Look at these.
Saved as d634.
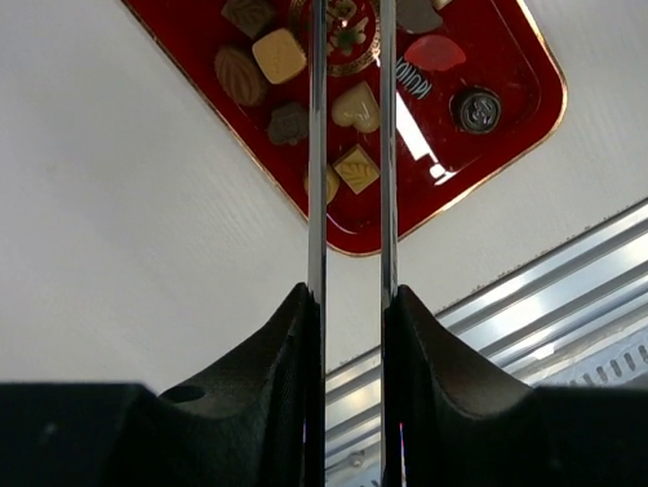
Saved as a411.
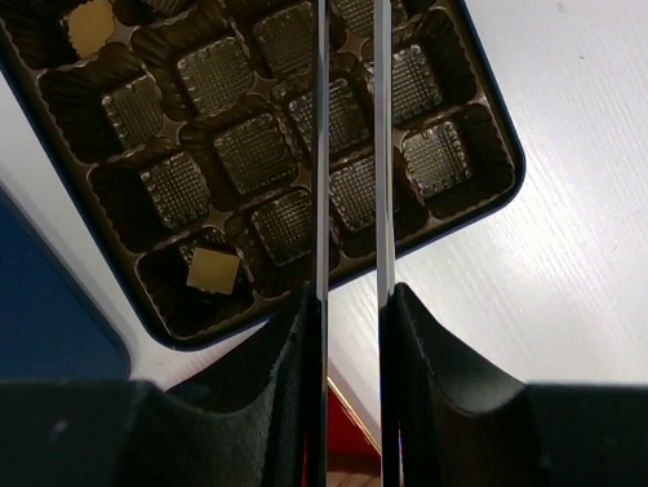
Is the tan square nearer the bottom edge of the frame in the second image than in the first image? Yes.
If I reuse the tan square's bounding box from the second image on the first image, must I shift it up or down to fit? Up.
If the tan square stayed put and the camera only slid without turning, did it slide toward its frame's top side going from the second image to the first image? No.
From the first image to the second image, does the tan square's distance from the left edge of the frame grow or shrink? Shrink.
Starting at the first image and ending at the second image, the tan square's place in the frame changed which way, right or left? Left.
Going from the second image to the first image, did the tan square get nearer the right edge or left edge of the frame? Right edge.
